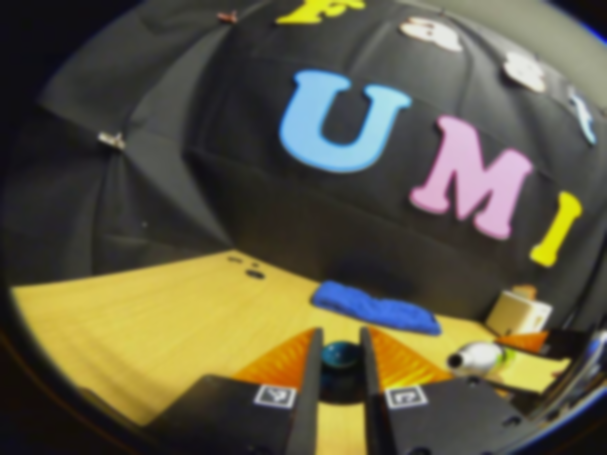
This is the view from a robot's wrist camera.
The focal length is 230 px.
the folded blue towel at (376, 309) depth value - 55.9 cm
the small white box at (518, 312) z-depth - 44.9 cm
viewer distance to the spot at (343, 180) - 63.2 cm
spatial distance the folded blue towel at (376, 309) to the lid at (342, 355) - 50.4 cm
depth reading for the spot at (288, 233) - 70.5 cm
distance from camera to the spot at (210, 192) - 72.6 cm
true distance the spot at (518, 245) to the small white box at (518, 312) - 26.5 cm
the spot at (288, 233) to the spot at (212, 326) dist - 43.6 cm
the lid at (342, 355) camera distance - 11.3 cm
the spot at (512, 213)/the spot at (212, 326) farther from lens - the spot at (512, 213)
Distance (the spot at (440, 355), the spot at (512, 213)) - 55.0 cm
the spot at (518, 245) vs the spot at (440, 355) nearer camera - the spot at (440, 355)
